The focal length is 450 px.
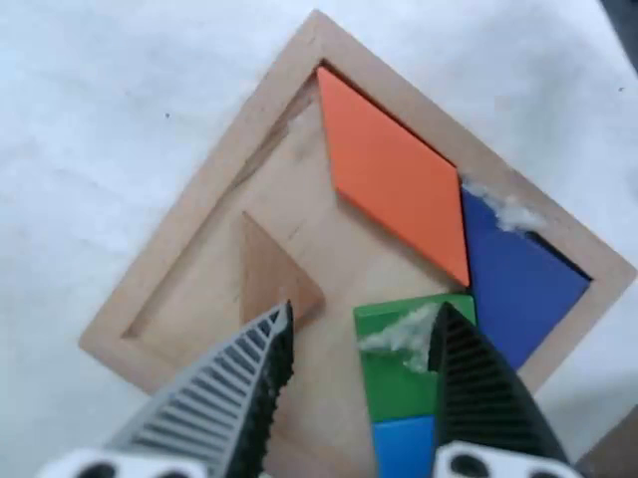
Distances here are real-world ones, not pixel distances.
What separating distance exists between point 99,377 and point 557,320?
5.52 inches

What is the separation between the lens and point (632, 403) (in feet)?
0.461

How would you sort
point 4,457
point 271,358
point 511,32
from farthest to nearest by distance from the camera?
point 4,457 → point 511,32 → point 271,358

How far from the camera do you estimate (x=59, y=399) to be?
0.144m

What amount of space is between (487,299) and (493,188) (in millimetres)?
31

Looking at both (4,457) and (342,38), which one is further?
(4,457)

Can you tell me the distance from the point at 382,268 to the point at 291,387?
1.84 inches

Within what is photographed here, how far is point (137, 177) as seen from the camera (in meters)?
0.134

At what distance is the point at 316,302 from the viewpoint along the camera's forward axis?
0.442ft

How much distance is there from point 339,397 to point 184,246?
0.216 ft

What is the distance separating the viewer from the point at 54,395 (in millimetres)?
144

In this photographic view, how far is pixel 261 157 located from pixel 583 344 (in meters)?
0.112

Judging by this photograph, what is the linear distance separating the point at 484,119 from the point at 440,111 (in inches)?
0.67

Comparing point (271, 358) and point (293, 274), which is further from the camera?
point (293, 274)

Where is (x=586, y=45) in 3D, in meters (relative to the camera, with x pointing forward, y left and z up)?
(0.126, -0.075, 0.054)

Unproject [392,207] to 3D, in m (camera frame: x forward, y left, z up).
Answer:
(0.123, -0.020, 0.009)

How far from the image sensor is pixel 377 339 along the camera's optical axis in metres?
0.131

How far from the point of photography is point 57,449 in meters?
0.147

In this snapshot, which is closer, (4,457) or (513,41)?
(513,41)

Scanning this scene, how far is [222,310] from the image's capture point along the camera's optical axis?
5.38 inches

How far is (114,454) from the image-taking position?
0.074 m

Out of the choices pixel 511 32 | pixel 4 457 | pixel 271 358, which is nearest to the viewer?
pixel 271 358

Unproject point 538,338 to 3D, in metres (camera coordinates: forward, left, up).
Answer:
(0.130, -0.063, -0.029)
